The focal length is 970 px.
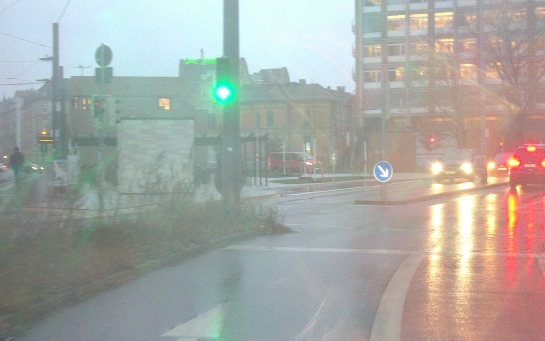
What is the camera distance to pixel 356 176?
2841 cm

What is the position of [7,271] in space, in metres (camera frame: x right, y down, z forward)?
(-2.50, 0.99, 9.23)

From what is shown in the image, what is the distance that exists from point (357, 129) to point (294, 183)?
241 centimetres

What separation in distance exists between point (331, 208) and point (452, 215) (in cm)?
346

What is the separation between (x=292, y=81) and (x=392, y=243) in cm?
551

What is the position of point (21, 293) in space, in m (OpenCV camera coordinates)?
(-2.29, 1.15, 8.93)

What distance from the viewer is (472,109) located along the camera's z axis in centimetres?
2789

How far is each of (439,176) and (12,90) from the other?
12125mm

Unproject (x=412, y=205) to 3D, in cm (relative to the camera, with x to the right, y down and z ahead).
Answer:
(410, 110, 2817)

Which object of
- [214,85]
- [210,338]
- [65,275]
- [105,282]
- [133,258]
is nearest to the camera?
[210,338]

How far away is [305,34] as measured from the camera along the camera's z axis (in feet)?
92.8

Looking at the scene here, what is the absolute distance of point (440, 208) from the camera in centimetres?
2799

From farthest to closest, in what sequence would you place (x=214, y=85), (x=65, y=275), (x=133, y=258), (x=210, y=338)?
(x=214, y=85)
(x=133, y=258)
(x=65, y=275)
(x=210, y=338)

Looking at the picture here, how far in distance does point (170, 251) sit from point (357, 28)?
16.1m

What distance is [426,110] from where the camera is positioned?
28.1m

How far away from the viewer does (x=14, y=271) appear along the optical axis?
8.16 m

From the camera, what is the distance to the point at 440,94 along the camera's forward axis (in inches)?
1102

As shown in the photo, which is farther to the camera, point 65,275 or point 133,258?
point 133,258

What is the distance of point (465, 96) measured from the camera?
27.8 m

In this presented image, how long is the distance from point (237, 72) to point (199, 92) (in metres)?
56.8

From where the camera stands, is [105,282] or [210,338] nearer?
[210,338]

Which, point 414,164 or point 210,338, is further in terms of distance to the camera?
point 414,164

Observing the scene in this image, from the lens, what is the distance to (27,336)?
7877 millimetres
